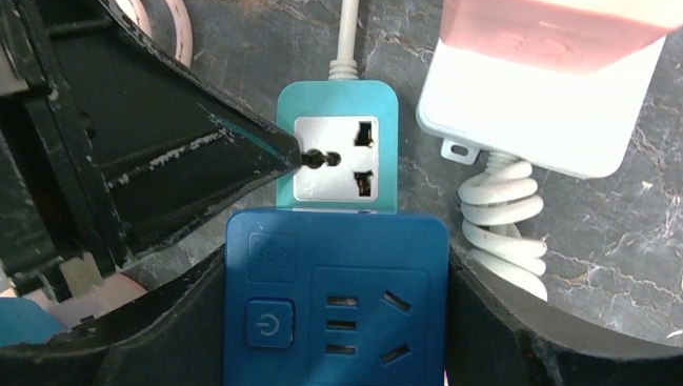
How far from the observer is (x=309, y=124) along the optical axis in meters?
0.181

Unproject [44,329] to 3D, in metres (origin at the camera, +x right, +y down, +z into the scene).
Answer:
(-0.122, 0.056, 0.185)

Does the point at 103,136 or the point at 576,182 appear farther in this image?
the point at 576,182

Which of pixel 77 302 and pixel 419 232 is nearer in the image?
pixel 419 232

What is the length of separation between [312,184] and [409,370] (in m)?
0.089

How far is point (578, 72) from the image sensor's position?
0.160 meters

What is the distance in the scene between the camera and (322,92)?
18.0 cm

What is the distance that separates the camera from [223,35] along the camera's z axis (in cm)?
21.7

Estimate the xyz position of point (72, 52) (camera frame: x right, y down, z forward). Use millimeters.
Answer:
(-67, -35, 114)

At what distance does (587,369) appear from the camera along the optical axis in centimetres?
5.4

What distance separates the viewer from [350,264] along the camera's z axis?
4.61 inches

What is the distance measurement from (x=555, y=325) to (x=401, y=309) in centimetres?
4.3

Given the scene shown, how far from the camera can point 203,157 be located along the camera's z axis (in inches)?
5.77

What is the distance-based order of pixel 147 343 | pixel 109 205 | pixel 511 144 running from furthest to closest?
pixel 511 144 > pixel 109 205 > pixel 147 343

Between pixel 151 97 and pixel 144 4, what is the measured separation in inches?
4.69

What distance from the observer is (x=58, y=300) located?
9.7 centimetres

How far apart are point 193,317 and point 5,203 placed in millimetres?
44

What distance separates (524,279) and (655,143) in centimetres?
8.4

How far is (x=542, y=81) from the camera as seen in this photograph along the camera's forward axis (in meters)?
0.168

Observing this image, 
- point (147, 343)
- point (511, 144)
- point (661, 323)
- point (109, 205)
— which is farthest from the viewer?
point (661, 323)

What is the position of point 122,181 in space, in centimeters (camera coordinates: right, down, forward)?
(-6.1, -0.3, 12.7)

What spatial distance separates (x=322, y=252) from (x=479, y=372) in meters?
0.047

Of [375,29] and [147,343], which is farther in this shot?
[375,29]
